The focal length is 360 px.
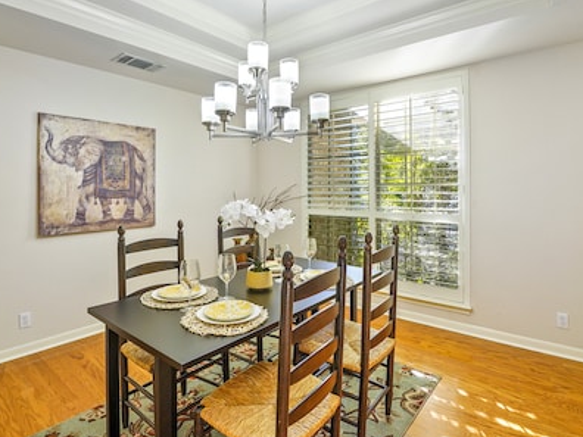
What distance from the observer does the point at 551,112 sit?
9.07 ft

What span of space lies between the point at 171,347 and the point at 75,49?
8.07ft

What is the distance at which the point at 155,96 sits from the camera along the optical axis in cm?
349

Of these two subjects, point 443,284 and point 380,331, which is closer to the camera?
point 380,331

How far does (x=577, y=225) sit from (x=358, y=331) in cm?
190

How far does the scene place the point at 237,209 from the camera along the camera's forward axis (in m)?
1.92

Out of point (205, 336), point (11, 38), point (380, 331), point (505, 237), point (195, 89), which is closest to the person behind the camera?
point (205, 336)

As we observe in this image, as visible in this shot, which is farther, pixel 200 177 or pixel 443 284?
pixel 200 177

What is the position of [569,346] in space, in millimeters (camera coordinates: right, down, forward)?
(2072, 953, 2810)

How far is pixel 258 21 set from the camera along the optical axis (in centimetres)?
282

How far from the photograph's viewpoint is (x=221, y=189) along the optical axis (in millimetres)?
4190

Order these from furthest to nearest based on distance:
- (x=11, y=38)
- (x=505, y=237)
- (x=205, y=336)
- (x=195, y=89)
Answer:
(x=195, y=89), (x=505, y=237), (x=11, y=38), (x=205, y=336)

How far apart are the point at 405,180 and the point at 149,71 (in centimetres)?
253

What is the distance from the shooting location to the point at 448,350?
2.93 meters

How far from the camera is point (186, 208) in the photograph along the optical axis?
384 centimetres

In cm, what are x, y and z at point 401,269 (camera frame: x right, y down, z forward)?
(105, 49, 356)

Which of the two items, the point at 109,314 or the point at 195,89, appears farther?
the point at 195,89

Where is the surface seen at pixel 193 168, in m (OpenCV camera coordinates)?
(-1.07, -0.55, 3.88)

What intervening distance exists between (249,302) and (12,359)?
2.22 m

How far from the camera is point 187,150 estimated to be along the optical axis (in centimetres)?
380

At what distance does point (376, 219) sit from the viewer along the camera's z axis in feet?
12.0

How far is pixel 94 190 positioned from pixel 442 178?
3.04 m

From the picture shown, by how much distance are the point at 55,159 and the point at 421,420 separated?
10.4 ft
